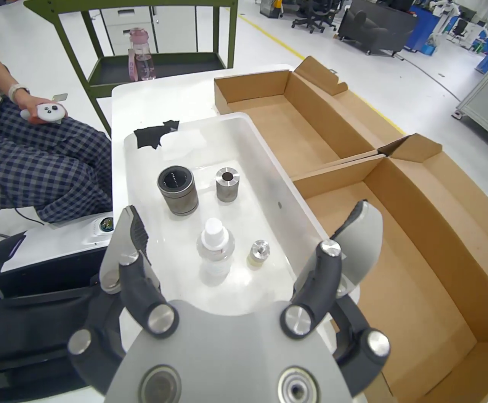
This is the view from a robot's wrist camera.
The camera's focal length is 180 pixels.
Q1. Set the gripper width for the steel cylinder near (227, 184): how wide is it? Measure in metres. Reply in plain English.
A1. The breadth of the steel cylinder near (227, 184) is about 0.036m.

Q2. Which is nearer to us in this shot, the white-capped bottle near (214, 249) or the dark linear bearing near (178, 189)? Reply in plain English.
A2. Of the white-capped bottle near (214, 249) and the dark linear bearing near (178, 189), the camera is closer to the white-capped bottle.

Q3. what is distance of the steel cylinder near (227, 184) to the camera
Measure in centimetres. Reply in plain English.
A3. The steel cylinder near (227, 184) appears at a camera distance of 28.2cm.

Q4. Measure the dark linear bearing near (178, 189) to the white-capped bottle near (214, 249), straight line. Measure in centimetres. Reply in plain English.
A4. The distance separating the dark linear bearing near (178, 189) and the white-capped bottle near (214, 249) is roughly 10.7cm.

